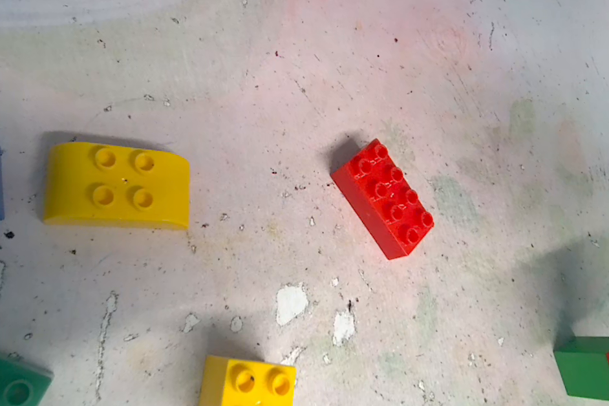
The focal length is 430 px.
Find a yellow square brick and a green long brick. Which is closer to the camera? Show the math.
Yellow square brick: at (110, 185), depth: about 19.2 cm
Green long brick: at (585, 355), depth: about 30.5 cm
Compare the depths: 19.2 < 30.5
Answer: yellow square brick
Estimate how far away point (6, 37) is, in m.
0.206
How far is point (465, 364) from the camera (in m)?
0.285
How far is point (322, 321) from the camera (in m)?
0.245
